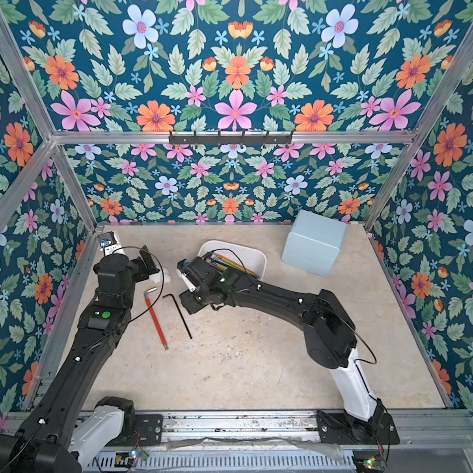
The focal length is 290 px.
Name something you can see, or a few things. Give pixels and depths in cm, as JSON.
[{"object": "pale blue stacked box", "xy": [315, 243], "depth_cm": 94.9}, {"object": "red handled hex key", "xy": [147, 300], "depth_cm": 99.4}, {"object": "aluminium base rail", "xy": [326, 433], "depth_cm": 74.2}, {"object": "thin black hex key", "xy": [179, 312], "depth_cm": 96.8}]
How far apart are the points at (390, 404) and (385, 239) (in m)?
0.619
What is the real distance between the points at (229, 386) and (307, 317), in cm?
41.8
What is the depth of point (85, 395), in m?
0.476
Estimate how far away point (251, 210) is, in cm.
121.6
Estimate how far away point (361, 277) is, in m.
1.070
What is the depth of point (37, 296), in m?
0.919
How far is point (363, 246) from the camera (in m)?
1.157
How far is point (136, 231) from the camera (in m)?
1.215
